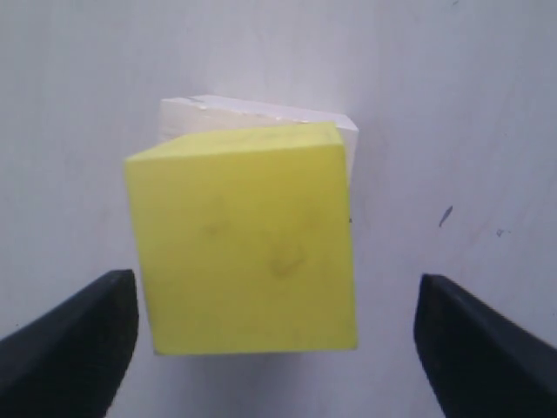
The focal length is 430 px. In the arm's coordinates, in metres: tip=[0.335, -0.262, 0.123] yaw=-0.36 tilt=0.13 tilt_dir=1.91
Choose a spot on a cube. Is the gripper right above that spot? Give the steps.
Cube: pixel (240, 211)
Where the gripper would land: (282, 303)
Offset right in the picture ≈ -0.011 m
Offset up in the picture ≈ 0.027 m
Picture right, in the arm's axes = (cos(yaw), sin(yaw)) = (cos(-0.36), sin(-0.36)) = (0.936, -0.352)
Picture up, in the arm's axes = (-sin(yaw), cos(yaw)) = (0.352, 0.936)
Move = offset right × picture right + offset up × picture up = -0.011 × (0.936, -0.352) + 0.027 × (0.352, 0.936) = (-0.001, 0.029) m
Goal = tip + move = (0.335, -0.262) + (-0.001, 0.029) = (0.334, -0.233) m
Length of the move = √((-0.001)² + 0.029²) = 0.029 m
Lined up (within 0.02 m)? 0.029 ≥ 0.02, so no
